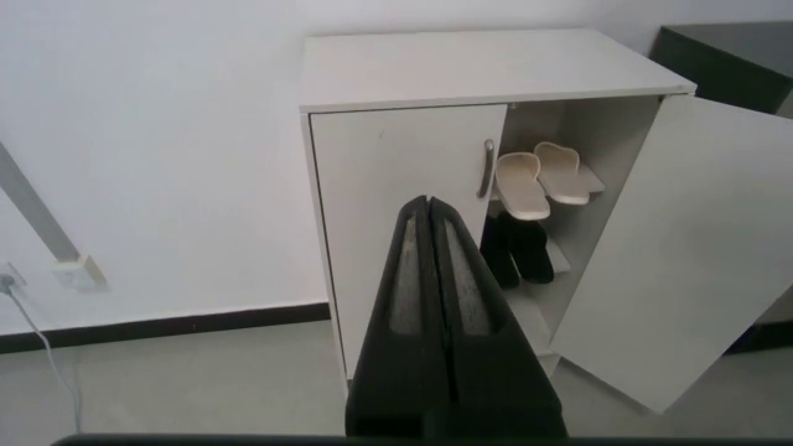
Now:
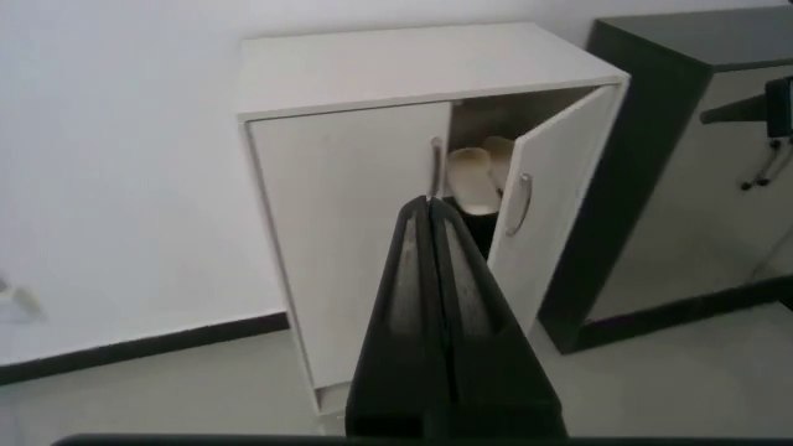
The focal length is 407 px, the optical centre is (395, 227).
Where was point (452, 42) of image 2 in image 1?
[510, 46]
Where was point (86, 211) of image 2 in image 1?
[151, 192]
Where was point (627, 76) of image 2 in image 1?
[694, 86]
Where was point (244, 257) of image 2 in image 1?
[290, 246]
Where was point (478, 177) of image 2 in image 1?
[527, 183]
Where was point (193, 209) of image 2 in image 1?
[247, 197]
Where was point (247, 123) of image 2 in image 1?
[309, 115]
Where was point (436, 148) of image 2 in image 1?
[489, 150]
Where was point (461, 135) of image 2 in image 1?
[515, 139]
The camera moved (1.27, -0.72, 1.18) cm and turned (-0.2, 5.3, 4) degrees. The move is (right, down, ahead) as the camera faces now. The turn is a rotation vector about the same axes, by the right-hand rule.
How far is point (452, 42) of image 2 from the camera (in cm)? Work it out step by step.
Same point in image 1: (510, 46)
Lens distortion: small
With the camera's turn undone = (510, 46) rotated by (0.2, -5.3, -4) degrees = (458, 42)
Disparity in x = 458 - 452 = 6 px, too small to triangulate
Depth ≈ 68.0 cm
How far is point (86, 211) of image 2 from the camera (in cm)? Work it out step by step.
Same point in image 1: (151, 192)
Lens distortion: small
With the camera's turn undone = (151, 192) rotated by (0.2, -5.3, -4) degrees = (95, 208)
Disparity in x = 95 - 86 = 9 px, too small to triangulate
Depth ≈ 82.2 cm
